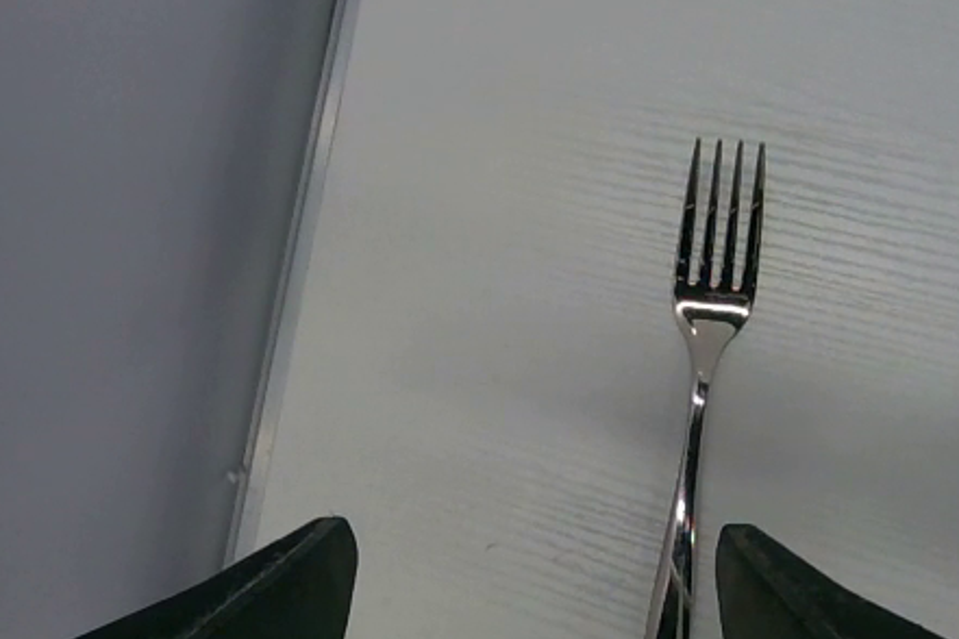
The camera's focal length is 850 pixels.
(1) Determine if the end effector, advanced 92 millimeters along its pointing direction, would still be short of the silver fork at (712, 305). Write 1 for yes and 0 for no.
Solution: 1
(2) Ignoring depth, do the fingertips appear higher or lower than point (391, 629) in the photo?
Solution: higher
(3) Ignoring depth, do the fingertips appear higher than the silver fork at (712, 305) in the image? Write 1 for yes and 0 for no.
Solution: 0
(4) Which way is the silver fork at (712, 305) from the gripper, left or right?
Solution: right
